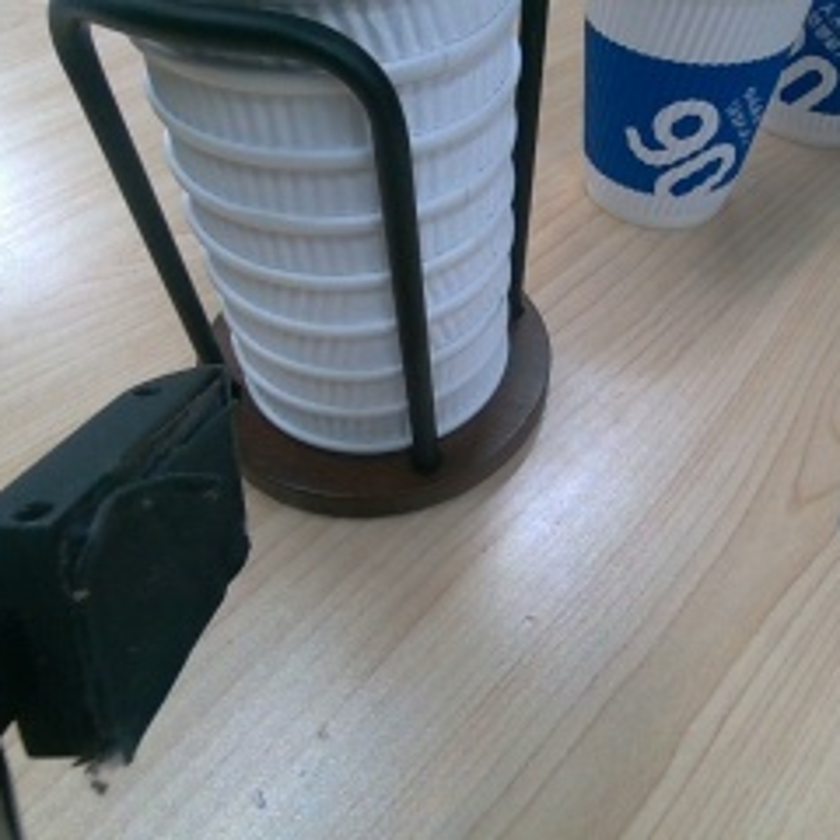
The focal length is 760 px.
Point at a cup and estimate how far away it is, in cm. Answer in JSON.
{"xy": [684, 57], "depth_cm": 23.7}
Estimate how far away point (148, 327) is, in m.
0.26
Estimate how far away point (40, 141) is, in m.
0.32
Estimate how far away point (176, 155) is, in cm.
15.6
